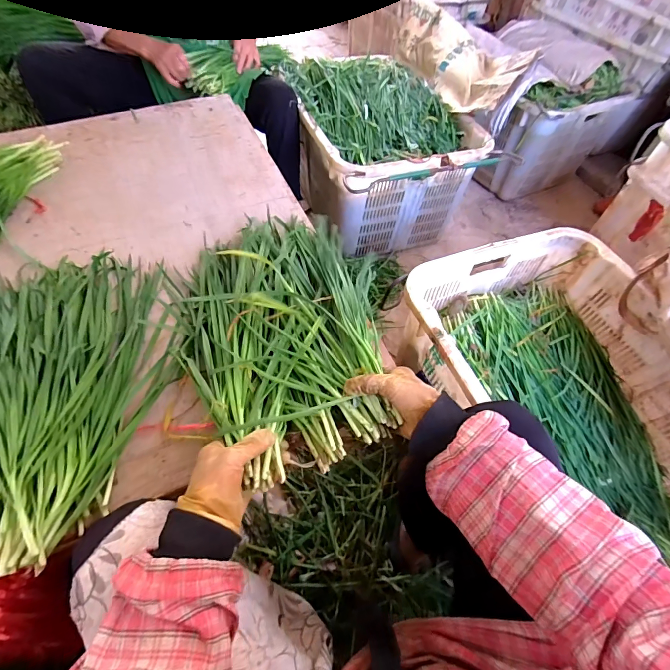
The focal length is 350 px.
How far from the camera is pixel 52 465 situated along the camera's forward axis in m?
0.37

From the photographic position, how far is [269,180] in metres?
0.73

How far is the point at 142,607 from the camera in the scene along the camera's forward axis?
0.26 m

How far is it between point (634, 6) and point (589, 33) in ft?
0.44

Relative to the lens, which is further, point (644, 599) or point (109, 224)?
point (109, 224)

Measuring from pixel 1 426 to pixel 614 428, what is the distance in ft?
3.22

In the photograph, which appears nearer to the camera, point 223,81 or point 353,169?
point 353,169

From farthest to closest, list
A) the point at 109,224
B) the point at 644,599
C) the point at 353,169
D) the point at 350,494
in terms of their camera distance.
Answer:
1. the point at 353,169
2. the point at 350,494
3. the point at 109,224
4. the point at 644,599

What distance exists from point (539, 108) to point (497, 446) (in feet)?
3.89

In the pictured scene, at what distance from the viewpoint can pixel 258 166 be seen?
0.76 metres

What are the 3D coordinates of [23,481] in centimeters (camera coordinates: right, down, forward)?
(-31.3, 14.7, 35.1)

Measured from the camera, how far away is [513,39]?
1299 mm

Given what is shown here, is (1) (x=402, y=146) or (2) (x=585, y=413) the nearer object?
(2) (x=585, y=413)

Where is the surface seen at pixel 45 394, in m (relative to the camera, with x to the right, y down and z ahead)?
(-0.348, 0.071, 0.420)

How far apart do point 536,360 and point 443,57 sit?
3.158ft

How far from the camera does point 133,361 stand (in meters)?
0.49

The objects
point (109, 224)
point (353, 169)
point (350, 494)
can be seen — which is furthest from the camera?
point (353, 169)

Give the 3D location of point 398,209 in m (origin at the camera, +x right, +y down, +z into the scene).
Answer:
(0.183, -0.362, 1.011)

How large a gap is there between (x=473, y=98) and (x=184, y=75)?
79.5 centimetres

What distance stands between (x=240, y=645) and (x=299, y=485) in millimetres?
443

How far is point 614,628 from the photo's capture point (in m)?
0.25

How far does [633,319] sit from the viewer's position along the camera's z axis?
2.215 ft

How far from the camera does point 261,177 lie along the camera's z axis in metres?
0.74
